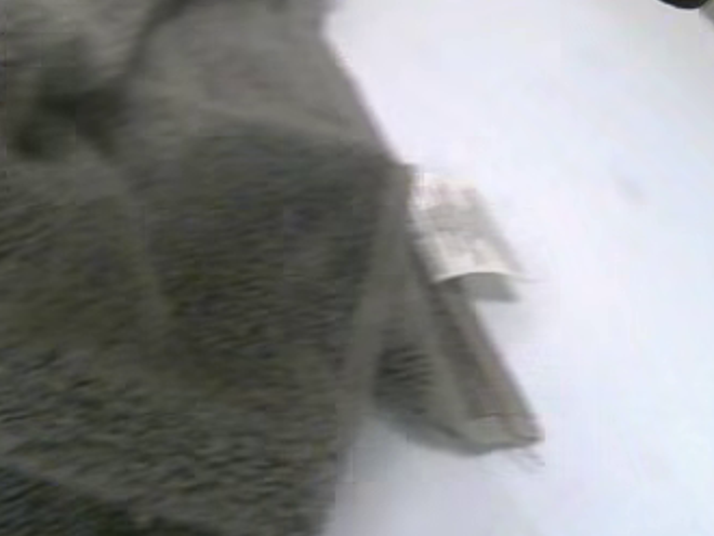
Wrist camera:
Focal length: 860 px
Please estimate how far point (500,435) lies from point (487,232). (in centimetres) No need to be exact. Answer in JSON.
Answer:
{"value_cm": 8}
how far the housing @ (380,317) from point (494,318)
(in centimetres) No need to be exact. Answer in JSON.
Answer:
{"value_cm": null}
Where in the image do you see the small white label, and how far from the camera (in centimetres)? Answer in JSON.
Answer:
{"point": [459, 232], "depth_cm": 33}
